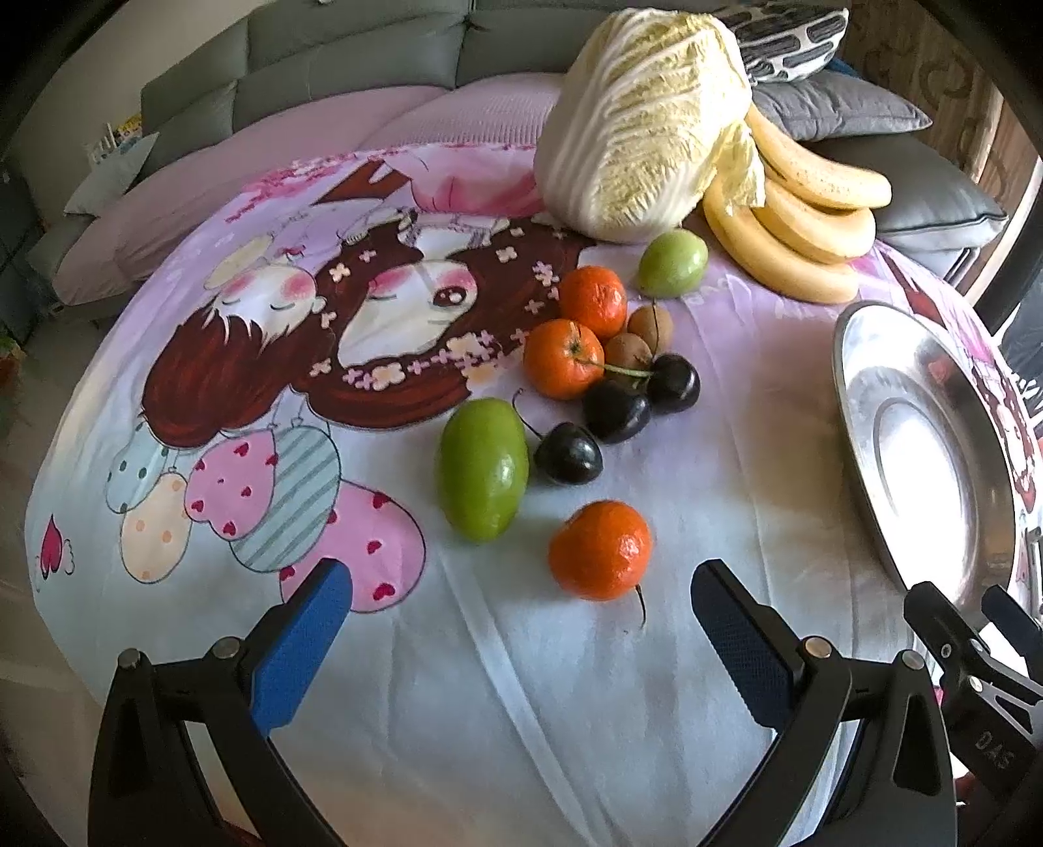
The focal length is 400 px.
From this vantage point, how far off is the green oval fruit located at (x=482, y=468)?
14.0 centimetres
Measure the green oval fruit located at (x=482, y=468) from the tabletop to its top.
2.6 centimetres
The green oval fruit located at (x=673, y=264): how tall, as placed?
3.1 centimetres
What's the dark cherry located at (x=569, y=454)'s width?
2.7 centimetres
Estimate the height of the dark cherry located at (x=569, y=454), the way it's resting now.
1.6 centimetres
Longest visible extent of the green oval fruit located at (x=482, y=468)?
5.4 centimetres
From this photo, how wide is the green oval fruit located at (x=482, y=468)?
3.5 centimetres
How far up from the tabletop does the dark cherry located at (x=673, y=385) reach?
1.6 centimetres
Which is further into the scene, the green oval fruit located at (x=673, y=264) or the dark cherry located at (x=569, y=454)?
The green oval fruit
